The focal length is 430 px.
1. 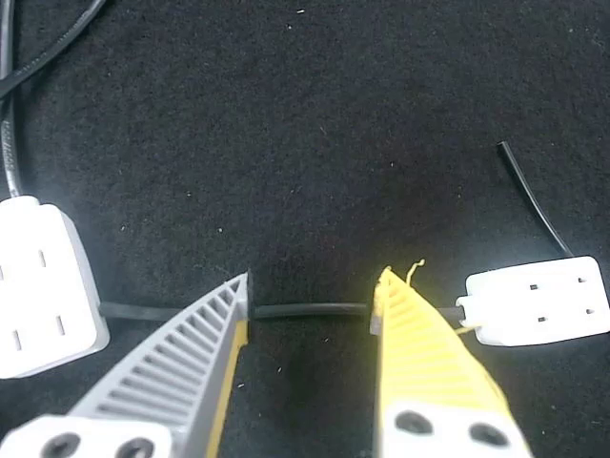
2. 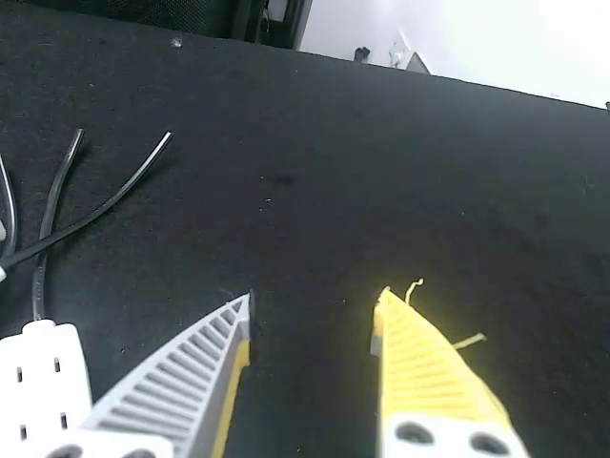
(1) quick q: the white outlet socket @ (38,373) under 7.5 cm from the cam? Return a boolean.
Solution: false
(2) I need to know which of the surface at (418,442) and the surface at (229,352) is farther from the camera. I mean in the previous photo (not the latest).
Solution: the surface at (229,352)
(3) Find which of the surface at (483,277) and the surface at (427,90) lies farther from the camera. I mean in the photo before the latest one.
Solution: the surface at (427,90)
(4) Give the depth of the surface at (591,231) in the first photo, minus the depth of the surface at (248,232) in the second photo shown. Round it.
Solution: -6 cm
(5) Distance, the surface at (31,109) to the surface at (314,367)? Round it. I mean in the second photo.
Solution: approx. 25 cm
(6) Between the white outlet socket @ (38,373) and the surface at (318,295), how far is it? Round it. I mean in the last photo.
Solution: approx. 13 cm
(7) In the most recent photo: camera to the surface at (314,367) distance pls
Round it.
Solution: approx. 21 cm
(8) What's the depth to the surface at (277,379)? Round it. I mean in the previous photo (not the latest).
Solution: approx. 16 cm
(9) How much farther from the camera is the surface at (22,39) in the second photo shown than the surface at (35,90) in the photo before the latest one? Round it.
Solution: 16 cm
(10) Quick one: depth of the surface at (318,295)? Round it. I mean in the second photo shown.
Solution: approx. 24 cm
